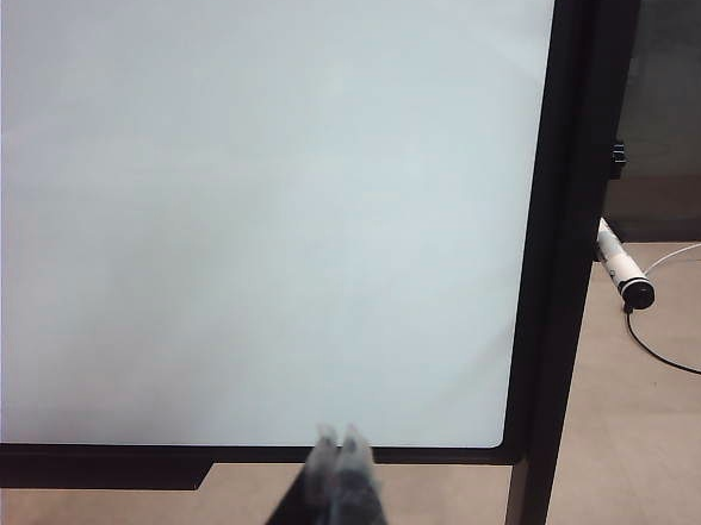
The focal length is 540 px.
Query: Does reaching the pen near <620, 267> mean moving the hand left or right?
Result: Right.
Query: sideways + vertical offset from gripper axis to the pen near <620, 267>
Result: Go 13.1 cm right and 8.6 cm down.
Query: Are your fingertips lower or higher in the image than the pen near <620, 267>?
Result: In the image, the fingertips appear lower than the pen near <620, 267>.
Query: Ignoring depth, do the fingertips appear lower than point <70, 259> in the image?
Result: Yes.
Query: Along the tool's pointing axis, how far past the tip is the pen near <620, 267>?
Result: Something like 18.3 cm.
